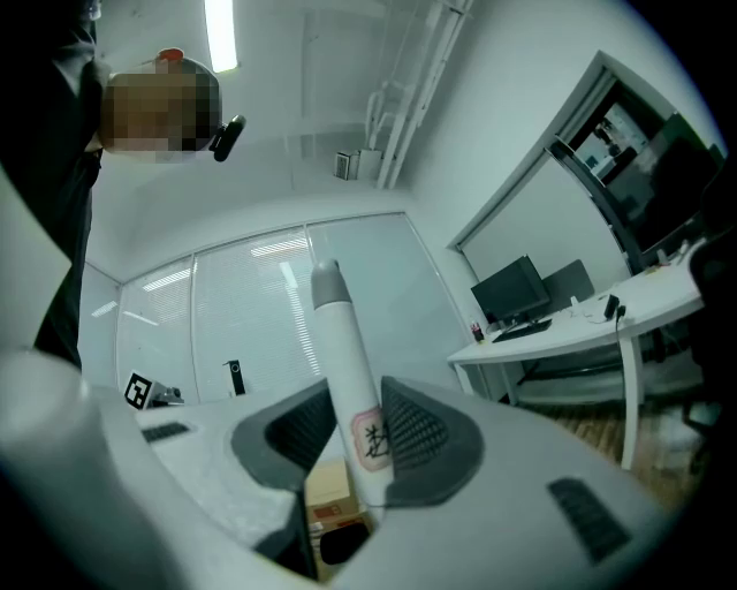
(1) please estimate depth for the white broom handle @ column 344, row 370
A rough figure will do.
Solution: approx. 8 cm
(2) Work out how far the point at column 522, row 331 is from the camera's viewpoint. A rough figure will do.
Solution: approx. 88 cm
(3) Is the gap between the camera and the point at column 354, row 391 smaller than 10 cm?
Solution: yes
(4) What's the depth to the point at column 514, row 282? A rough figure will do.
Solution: approx. 103 cm
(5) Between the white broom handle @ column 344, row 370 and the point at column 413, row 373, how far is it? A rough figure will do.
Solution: approx. 139 cm
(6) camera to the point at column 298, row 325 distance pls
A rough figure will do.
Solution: approx. 126 cm
